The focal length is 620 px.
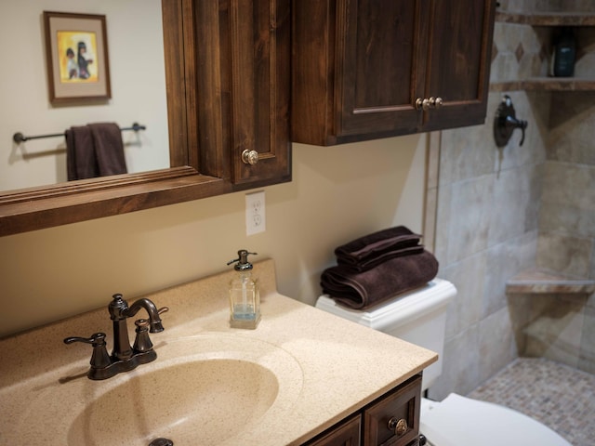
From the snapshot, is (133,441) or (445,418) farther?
(445,418)

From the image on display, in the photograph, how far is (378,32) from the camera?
5.06ft

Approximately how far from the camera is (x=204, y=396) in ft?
4.63

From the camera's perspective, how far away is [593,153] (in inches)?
109

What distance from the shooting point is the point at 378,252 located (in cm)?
187

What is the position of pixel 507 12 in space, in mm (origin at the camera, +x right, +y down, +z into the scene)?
(843, -847, 2475)

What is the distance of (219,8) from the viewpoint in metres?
1.35

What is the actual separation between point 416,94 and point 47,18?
37.1 inches

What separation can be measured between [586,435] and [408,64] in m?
1.79

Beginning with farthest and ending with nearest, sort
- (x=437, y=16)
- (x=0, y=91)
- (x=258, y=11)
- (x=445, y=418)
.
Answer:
(x=445, y=418) > (x=437, y=16) > (x=258, y=11) > (x=0, y=91)

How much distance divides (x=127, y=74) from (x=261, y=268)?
66cm

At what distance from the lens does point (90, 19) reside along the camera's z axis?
1.26 metres

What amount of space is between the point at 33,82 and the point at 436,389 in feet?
6.55

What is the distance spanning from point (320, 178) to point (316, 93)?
405mm

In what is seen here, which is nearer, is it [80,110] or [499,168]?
[80,110]

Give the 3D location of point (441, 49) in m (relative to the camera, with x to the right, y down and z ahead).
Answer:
(0.40, -0.48, 1.72)

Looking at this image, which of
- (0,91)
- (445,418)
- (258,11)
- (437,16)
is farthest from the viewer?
(445,418)

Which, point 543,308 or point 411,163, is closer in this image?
point 411,163

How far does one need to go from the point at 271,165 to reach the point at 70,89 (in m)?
0.50

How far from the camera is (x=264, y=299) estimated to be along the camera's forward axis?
1.74 m

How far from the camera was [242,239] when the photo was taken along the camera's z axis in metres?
1.71

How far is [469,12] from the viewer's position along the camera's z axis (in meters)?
1.77

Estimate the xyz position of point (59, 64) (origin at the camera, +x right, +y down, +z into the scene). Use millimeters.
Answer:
(-475, -317, 1230)
